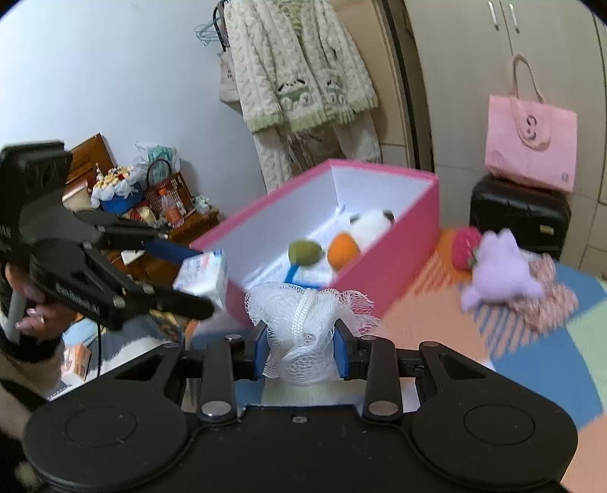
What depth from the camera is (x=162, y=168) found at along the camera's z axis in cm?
119.3

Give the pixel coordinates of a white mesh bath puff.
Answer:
[304, 326]

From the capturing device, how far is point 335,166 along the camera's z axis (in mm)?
475

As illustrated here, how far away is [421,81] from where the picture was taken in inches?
34.03

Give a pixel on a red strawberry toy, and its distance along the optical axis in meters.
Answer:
[467,247], 0.330 meters

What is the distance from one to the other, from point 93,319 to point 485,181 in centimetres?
103.8

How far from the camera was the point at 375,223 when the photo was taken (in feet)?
1.17

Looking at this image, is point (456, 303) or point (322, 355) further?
point (456, 303)

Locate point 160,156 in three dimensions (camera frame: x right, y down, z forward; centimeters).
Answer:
(-65.4, -50.5, 116.1)

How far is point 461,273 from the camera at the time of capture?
0.34 metres

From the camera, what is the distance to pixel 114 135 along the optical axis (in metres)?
1.07

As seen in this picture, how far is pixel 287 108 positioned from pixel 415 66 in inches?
21.50

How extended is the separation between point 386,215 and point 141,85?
55.17 inches

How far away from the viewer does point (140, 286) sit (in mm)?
159

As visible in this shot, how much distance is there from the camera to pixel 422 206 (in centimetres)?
32.1

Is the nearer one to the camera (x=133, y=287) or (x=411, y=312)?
(x=133, y=287)

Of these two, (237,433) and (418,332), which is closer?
(237,433)

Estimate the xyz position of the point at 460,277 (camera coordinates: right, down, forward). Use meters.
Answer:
(0.218, 0.020, 0.339)

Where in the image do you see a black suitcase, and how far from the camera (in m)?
[520,214], 0.652 m

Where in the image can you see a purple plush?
(497, 269)

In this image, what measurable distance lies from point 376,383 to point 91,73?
1604 millimetres
